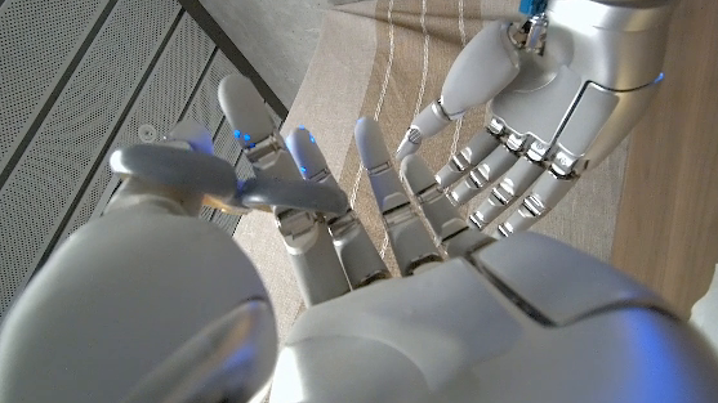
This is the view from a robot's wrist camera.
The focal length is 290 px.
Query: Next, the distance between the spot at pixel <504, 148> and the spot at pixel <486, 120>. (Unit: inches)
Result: 18.7 in
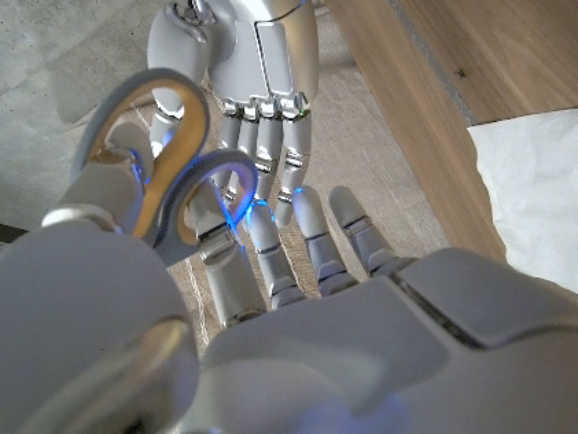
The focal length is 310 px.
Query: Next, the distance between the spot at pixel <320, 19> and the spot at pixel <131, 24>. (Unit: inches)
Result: 19.6 in
